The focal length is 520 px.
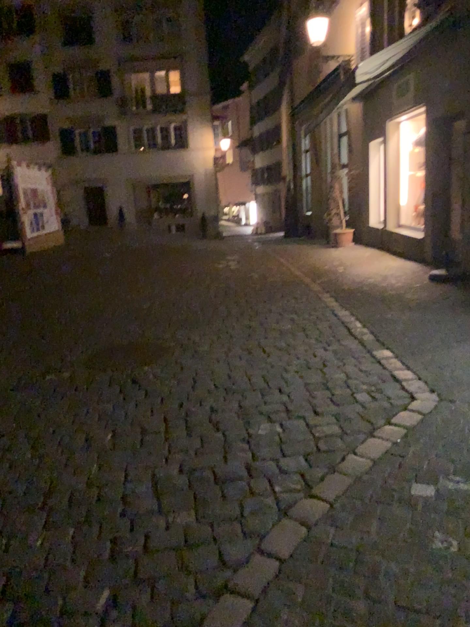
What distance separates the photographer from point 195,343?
4734 mm

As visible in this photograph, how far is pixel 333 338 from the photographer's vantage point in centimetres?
462

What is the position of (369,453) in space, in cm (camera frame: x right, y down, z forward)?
(70, 76, 268)

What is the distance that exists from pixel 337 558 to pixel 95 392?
230 cm

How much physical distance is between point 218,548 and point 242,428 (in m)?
1.03

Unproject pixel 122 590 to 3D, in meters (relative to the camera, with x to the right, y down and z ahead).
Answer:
(-0.41, 1.05, 1.91)

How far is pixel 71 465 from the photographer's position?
9.16 feet

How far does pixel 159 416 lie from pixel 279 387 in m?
0.87

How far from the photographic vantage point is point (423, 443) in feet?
8.94

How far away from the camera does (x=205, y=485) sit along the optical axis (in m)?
2.52

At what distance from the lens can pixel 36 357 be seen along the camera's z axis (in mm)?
4613

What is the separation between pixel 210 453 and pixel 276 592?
3.43 ft

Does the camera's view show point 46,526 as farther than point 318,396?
No

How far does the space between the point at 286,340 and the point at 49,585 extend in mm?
3040

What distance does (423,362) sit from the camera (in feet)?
12.6

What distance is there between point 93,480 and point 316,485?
44.1 inches

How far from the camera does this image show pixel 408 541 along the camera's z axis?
6.56ft

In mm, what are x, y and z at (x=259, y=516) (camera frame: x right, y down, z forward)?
(111, 914, 2252)

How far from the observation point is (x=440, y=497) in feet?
7.39
